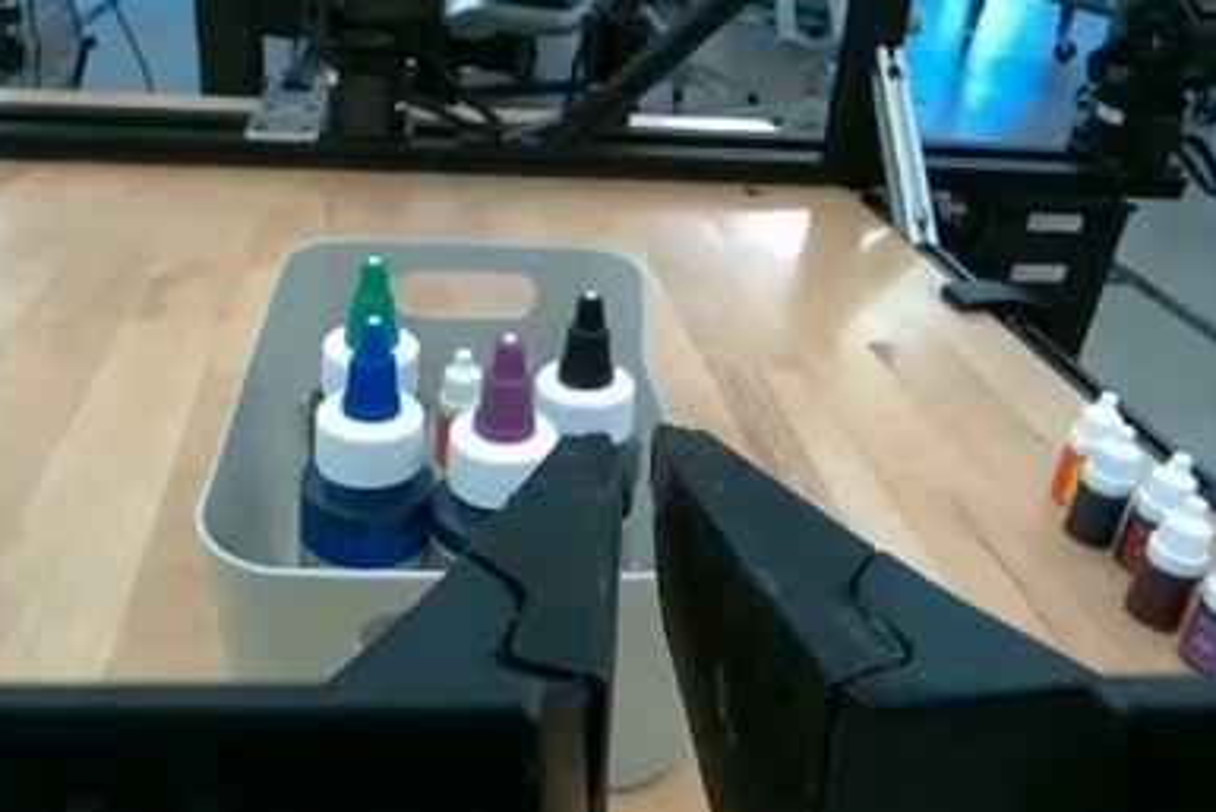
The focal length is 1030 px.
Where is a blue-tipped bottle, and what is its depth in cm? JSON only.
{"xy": [364, 522], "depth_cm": 25.5}
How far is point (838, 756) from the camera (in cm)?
6.0
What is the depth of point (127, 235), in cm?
59.2
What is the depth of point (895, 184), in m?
0.70
